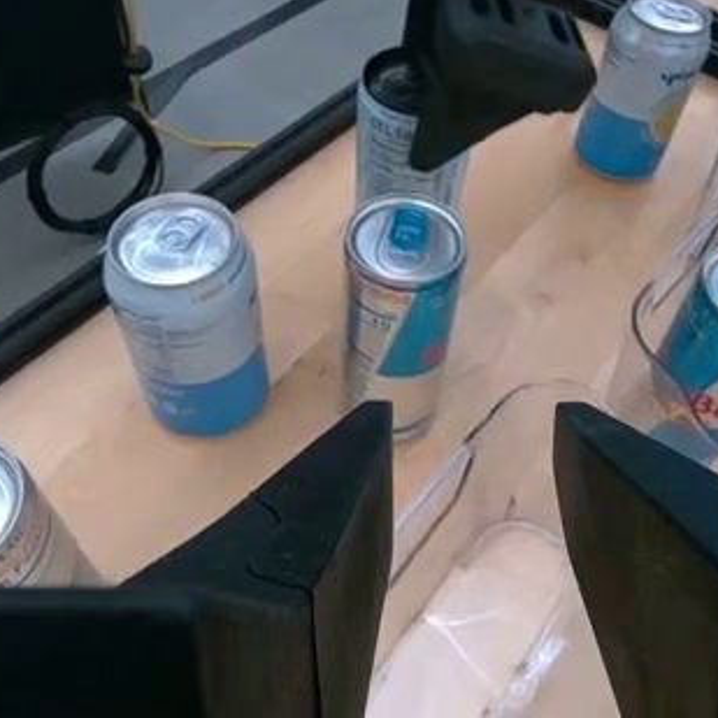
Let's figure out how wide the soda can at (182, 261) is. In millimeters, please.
roughly 61 millimeters
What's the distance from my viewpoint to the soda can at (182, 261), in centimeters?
roughly 31.5 centimeters
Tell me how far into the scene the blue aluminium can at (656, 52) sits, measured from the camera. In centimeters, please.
roughly 47.5 centimeters
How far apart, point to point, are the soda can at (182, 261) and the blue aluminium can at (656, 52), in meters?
roughly 0.329 meters
